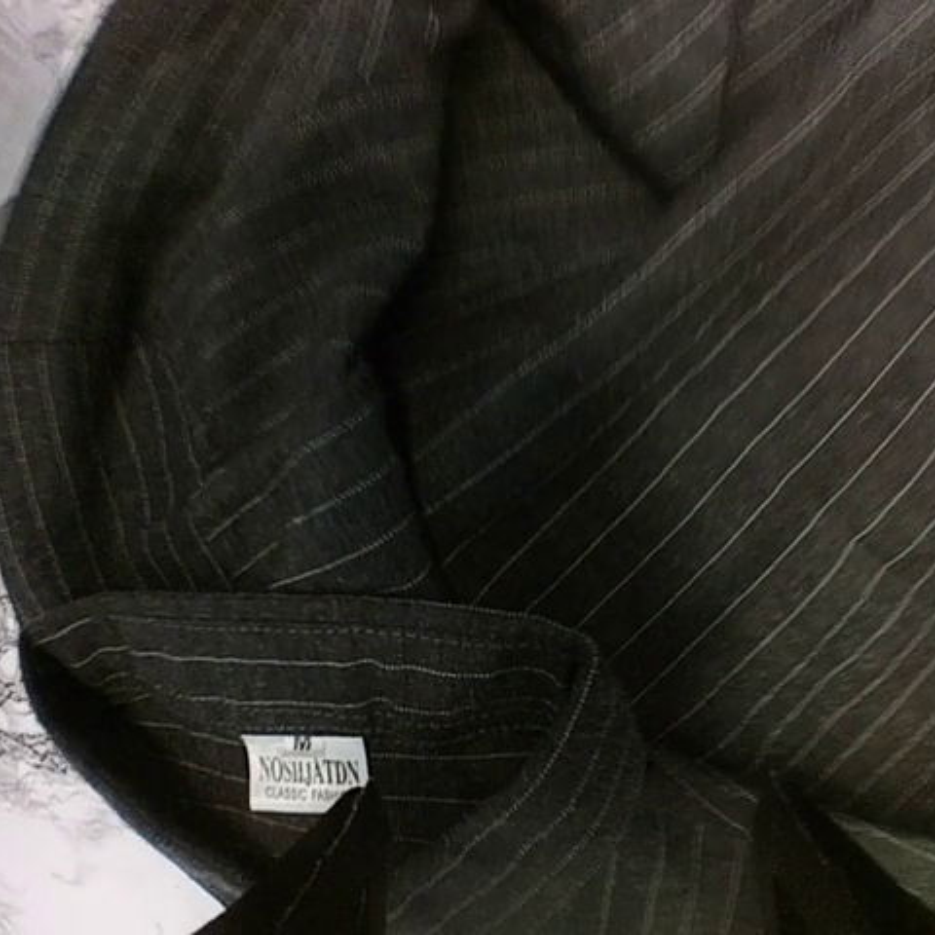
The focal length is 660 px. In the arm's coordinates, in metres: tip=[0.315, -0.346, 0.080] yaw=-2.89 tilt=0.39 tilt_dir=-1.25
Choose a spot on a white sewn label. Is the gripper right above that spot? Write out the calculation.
White sewn label: at (306, 772)
Spot straight below the gripper: (575, 751)
Error right in the picture ≈ -0.066 m
Error up in the picture ≈ -0.018 m
Picture right, in the arm's axes = (cos(yaw), sin(yaw)) = (cos(-2.89), sin(-2.89)) = (-0.969, -0.249)
Picture up, in the arm's axes = (-sin(yaw), cos(yaw)) = (0.249, -0.969)
Move = error right × picture right + error up × picture up = -0.066 × (-0.969, -0.249) + (-0.018) × (0.249, -0.969) = (0.059, 0.034) m
Goal = tip + move = (0.315, -0.346) + (0.059, 0.034) = (0.374, -0.312) m
Length of the move = √(0.059² + 0.034²) = 0.068 m
Lined up (within 0.02 m)? 0.068 ≥ 0.02, so no
